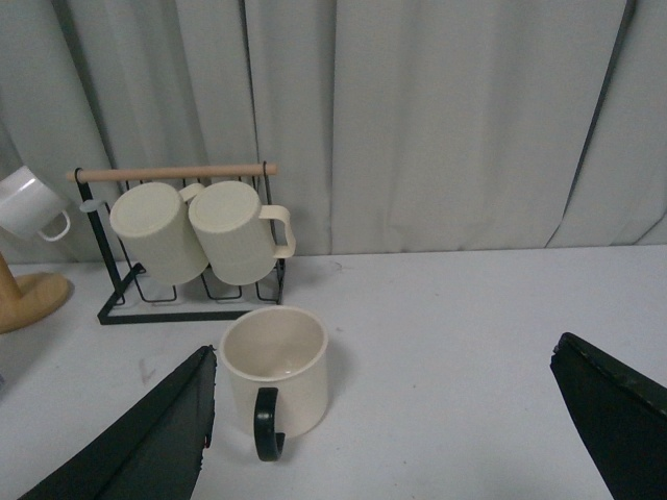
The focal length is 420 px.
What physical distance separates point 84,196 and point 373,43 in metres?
0.385

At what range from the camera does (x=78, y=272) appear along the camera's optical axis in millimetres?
632

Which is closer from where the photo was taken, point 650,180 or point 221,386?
point 221,386

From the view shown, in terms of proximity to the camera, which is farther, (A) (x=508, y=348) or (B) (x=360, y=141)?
(B) (x=360, y=141)

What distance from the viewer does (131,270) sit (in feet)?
1.752

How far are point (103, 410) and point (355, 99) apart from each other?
0.441 metres

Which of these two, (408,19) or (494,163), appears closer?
(408,19)

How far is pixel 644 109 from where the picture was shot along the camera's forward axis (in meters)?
0.518

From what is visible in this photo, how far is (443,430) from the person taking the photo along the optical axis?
379mm

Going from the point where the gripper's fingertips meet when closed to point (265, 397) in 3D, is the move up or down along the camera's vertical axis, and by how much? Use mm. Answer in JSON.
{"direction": "down", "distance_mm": 85}

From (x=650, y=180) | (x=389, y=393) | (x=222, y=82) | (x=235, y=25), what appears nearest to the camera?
(x=389, y=393)

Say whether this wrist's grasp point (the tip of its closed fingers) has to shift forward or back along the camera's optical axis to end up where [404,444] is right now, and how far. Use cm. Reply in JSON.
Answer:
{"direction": "forward", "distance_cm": 26.8}

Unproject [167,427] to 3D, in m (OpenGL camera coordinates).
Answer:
(-0.030, -0.032, -0.075)

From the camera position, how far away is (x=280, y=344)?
0.424 metres

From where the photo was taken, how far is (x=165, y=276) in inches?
18.92

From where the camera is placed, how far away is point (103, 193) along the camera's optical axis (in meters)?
0.527

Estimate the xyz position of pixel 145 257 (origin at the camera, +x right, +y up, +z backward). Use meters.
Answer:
(-0.206, -0.003, -0.453)

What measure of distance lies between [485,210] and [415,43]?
262 mm

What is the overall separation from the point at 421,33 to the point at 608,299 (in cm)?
41.8

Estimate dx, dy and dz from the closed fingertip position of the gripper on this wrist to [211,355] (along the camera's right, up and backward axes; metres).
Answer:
(-0.036, -0.001, 0.004)

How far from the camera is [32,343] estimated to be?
1.630 ft

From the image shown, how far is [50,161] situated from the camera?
21.02 inches

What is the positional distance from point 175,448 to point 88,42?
0.550m

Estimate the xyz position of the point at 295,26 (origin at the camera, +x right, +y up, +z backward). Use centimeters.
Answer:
(-4.3, 25.5, -46.0)

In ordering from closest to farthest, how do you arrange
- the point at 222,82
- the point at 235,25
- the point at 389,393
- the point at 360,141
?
the point at 389,393, the point at 235,25, the point at 222,82, the point at 360,141

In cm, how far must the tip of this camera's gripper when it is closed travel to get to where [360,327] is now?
41.4

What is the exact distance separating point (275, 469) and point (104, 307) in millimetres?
328
